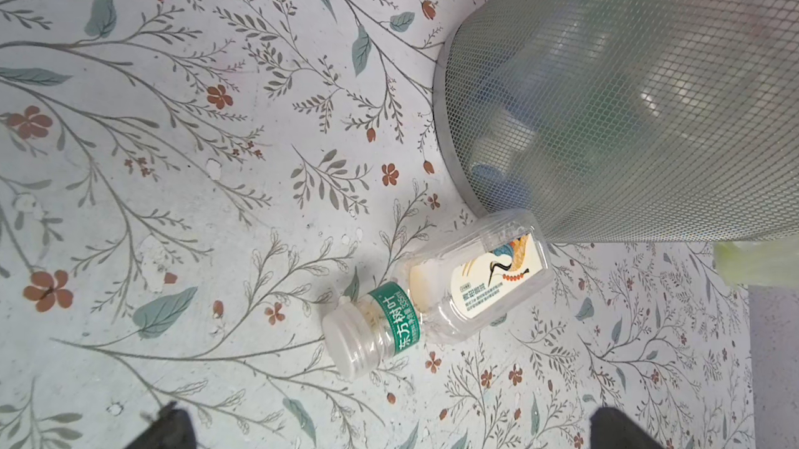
[INFO] fingers to the white-capped bottle at 460,283 forward along the tool axis: 151 millimeters
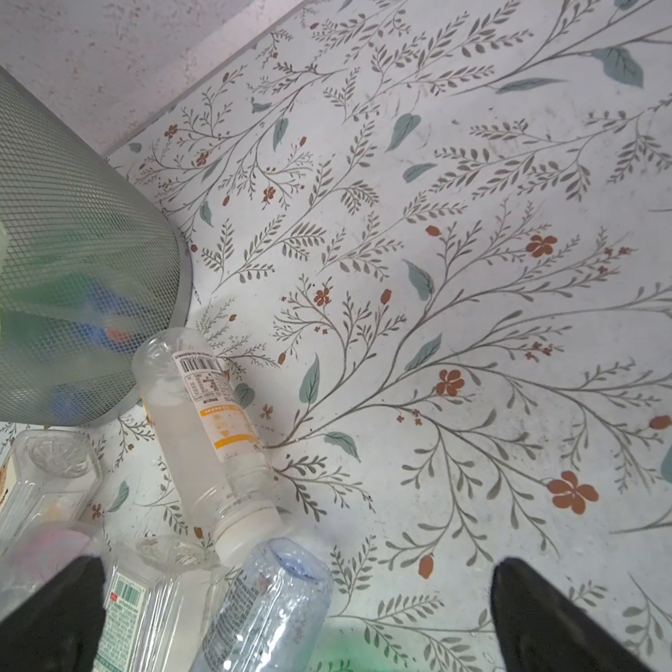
[INFO] fingers to the white-capped bottle at 206,434 forward along the tool axis: 134 millimeters
